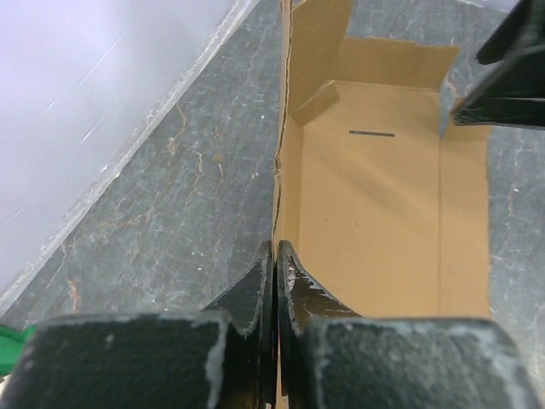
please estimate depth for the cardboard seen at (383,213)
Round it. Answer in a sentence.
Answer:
The estimated depth of the cardboard seen at (383,213) from the camera is 41 centimetres.
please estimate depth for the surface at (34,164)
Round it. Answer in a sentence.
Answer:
The estimated depth of the surface at (34,164) from the camera is 45 centimetres.
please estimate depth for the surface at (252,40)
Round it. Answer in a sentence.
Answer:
The estimated depth of the surface at (252,40) from the camera is 63 centimetres.
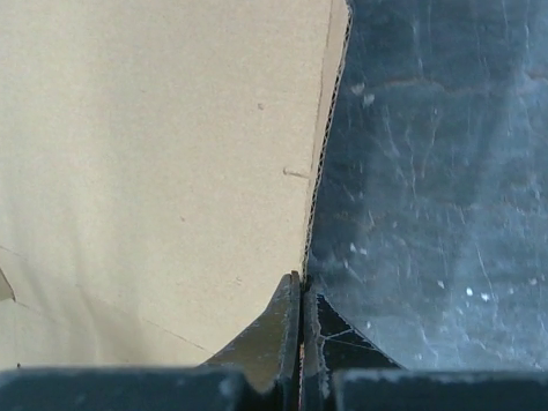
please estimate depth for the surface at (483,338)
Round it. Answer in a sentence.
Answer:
The estimated depth of the surface at (483,338) from the camera is 21 centimetres.
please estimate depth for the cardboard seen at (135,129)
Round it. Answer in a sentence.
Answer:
The estimated depth of the cardboard seen at (135,129) from the camera is 24 centimetres.
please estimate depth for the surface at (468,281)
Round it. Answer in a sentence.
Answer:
The estimated depth of the surface at (468,281) from the camera is 21 centimetres.
